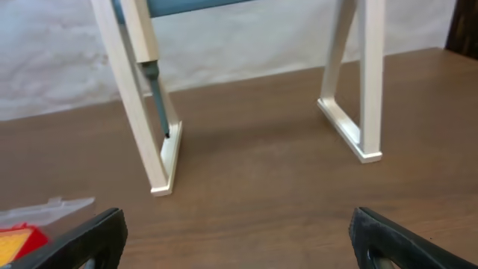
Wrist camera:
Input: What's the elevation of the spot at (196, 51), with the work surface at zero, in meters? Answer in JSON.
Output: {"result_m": 0.085}
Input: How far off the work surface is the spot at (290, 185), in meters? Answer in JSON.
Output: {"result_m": 0.000}
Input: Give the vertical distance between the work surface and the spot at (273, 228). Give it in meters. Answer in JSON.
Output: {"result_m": 0.000}
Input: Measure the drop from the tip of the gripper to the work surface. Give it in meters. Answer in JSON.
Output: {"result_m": 0.160}
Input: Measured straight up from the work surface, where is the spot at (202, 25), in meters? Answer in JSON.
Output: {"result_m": 0.138}
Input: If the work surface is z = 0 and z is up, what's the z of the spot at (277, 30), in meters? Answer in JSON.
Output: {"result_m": 0.100}
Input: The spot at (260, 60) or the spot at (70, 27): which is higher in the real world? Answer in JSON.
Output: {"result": "spot at (70, 27)"}
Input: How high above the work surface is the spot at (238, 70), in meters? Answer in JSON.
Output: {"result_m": 0.025}
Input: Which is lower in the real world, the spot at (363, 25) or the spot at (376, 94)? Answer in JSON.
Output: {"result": "spot at (376, 94)"}
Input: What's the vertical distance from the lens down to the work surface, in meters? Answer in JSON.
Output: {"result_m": 0.245}
